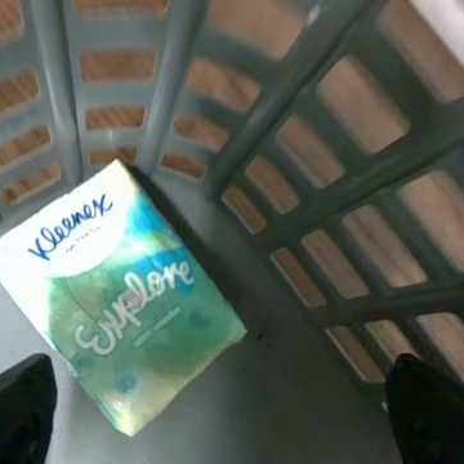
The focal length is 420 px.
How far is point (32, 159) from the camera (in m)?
0.122
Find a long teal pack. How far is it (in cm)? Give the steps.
Pixel: (114, 290)
Opposite edges: (48, 206), (185, 383)
Apparent size = √((185 - 48)² + (383 - 206)²) = 224 px
Physical size ≈ 7.3 cm
Depth = focal length · physical size / apparent size = 420 · 7.3 / 224 = 13.7 cm
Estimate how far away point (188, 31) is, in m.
0.099
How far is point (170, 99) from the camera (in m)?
0.123
